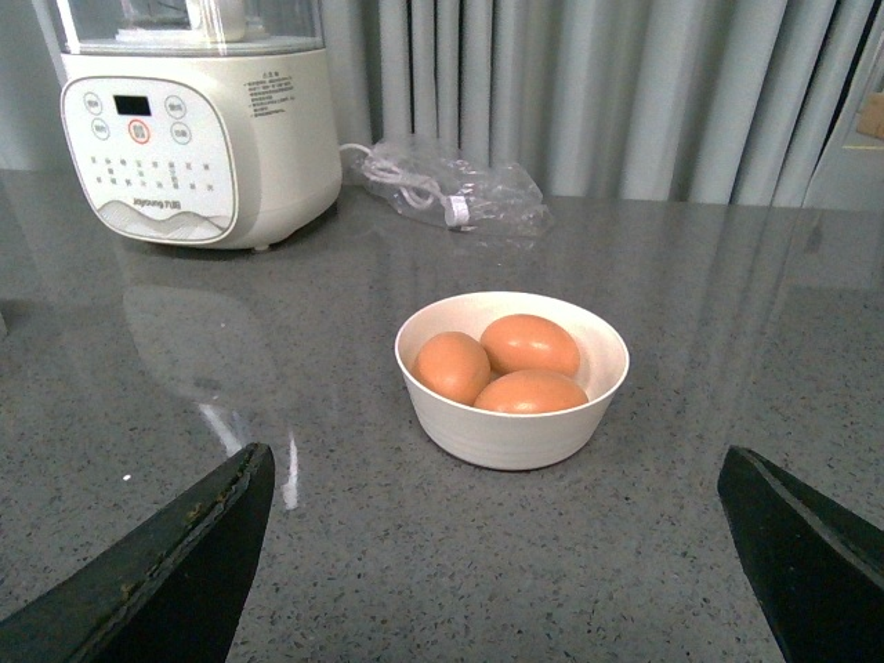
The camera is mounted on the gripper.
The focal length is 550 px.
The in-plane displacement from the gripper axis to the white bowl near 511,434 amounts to 0.022m right and 0.090m down.
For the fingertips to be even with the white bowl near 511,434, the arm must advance 0.116m.
